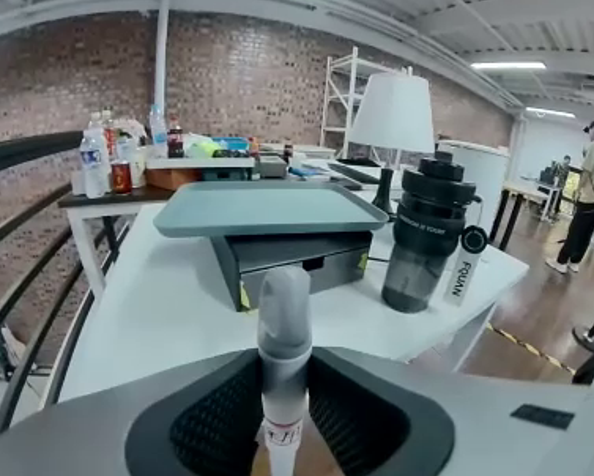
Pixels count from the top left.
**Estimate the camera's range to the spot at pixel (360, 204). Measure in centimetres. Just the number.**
42.4

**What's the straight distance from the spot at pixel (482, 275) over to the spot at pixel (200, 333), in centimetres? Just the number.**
49.1

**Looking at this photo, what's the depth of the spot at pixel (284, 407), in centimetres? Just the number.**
10.2

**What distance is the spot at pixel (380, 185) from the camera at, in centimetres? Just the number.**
60.3

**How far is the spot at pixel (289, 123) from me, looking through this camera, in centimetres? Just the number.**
302.1

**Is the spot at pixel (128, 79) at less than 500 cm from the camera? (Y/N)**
Y

